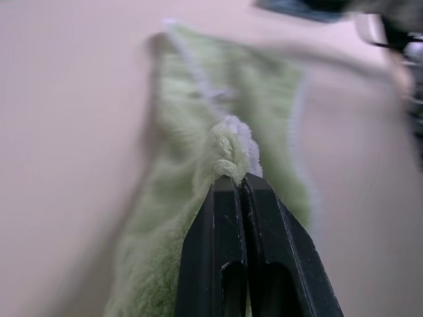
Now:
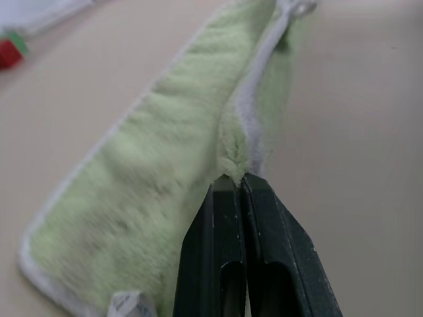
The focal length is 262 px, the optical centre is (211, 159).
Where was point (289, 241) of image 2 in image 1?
on the gripper
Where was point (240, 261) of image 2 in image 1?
on the gripper
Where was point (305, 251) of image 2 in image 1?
on the gripper
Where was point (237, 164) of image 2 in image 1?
moved
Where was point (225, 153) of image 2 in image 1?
moved
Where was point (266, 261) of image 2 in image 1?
on the gripper
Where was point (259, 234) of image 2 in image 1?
on the gripper
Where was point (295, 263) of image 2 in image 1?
on the gripper
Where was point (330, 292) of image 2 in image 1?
on the gripper
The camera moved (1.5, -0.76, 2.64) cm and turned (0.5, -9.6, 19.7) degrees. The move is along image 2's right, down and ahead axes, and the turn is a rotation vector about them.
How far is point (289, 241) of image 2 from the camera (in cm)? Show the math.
Match in image 1: it moves with the camera, so can't triangulate
Depth ≈ 6.3 cm
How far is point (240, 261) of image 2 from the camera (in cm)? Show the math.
Match in image 1: it moves with the camera, so can't triangulate
Depth ≈ 5.8 cm
